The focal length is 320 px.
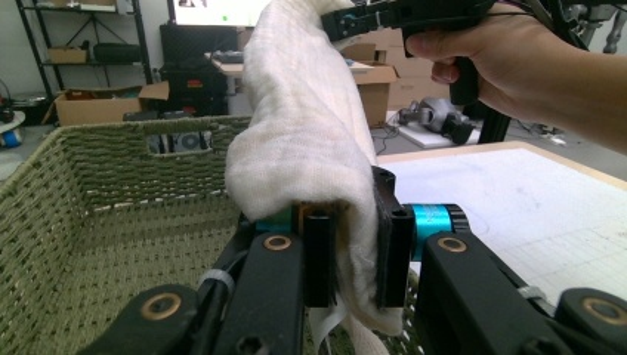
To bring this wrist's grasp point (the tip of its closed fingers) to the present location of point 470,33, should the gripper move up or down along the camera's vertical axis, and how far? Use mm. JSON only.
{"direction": "up", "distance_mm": 115}

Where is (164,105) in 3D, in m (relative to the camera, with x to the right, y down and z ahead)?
(-1.251, -0.604, 2.687)

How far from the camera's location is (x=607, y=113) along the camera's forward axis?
0.209 metres

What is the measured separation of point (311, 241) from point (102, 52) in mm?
3002

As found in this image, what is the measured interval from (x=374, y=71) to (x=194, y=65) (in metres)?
1.469

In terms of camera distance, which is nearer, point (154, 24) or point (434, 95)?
point (154, 24)

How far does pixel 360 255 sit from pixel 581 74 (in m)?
0.223

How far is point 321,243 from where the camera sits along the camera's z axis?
82mm

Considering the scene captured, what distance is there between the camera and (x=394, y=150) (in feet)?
7.832

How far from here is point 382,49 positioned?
287.3 centimetres

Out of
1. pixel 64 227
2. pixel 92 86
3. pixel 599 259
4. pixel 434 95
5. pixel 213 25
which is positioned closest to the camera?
pixel 64 227

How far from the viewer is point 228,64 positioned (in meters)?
1.570

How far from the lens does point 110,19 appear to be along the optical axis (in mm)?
2585

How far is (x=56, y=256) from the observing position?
30.6 centimetres

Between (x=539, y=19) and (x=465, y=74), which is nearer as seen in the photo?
(x=539, y=19)

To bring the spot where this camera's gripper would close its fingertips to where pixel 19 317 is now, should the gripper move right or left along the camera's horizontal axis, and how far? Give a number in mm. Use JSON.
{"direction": "left", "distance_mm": 230}

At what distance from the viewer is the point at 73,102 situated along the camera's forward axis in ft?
7.008

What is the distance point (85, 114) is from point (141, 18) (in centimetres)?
83.0

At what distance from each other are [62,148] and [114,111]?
7.287 feet

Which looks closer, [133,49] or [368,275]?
[368,275]

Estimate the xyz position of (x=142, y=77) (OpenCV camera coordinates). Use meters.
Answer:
(-1.536, -0.898, 2.864)

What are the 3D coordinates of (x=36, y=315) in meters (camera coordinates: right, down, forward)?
(-0.225, 0.112, 0.259)

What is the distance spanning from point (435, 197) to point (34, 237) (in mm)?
491

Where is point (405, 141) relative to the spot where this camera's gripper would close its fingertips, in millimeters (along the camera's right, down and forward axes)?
(727, -298, 2454)

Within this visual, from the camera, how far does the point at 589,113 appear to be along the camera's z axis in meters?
0.215

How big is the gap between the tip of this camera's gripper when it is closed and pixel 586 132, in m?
0.220

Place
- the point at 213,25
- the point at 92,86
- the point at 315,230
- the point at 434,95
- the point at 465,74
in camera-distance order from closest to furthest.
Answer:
the point at 315,230 → the point at 465,74 → the point at 213,25 → the point at 92,86 → the point at 434,95
